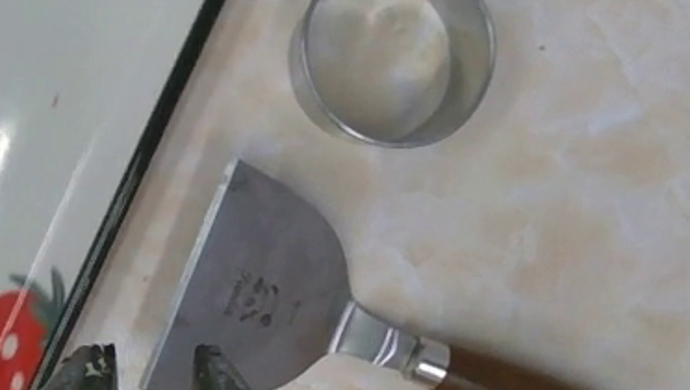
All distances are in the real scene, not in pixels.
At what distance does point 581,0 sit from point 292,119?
125 millimetres

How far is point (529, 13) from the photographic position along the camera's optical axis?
0.347 m

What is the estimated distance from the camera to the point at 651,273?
36.6 centimetres

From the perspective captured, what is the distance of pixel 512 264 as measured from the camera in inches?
13.81

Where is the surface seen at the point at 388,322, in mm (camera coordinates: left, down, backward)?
(-17, 52, -338)

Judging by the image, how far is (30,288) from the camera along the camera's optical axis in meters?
0.301

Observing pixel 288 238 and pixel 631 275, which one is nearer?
pixel 288 238

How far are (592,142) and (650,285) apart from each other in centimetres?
6.6

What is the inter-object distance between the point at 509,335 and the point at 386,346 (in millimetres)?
54

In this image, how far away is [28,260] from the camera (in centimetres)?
30.0

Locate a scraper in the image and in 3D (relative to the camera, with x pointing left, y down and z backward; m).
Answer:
(260, 292), at (0.033, 0.037, -0.305)

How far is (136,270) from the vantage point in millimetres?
312

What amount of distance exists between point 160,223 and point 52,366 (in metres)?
0.071

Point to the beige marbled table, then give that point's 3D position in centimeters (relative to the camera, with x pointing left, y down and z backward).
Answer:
(683,134), at (-13.5, -2.4, -36.6)

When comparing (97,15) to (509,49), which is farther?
(509,49)

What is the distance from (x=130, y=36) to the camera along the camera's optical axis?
1.008 ft

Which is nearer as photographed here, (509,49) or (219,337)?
(219,337)

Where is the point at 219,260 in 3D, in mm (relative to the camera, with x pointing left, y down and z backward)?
(46, 24, -290)

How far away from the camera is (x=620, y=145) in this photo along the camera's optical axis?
360 millimetres

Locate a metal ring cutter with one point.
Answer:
(392,47)
